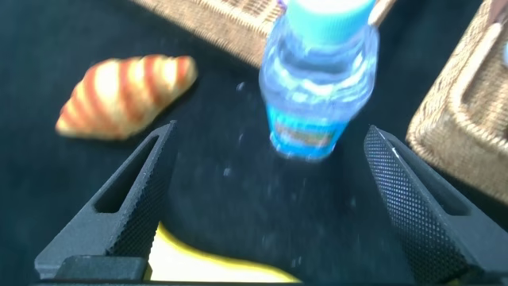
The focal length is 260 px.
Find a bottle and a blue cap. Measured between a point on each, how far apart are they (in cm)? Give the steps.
Bottle: at (320, 56), depth ≈ 10.7 cm
Blue cap: at (327, 21), depth ≈ 9.1 cm
Gap in the image plane ≈ 0.7 cm
Depth gap = 10.7 − 9.1 = 1.6 cm
Straight-line distance = √(gap in the image plane² + depth gap²) = √(0.7² + 1.6²) = 1.7 cm
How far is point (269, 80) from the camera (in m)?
0.14
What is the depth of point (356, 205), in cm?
22.8
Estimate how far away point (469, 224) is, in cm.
7.3
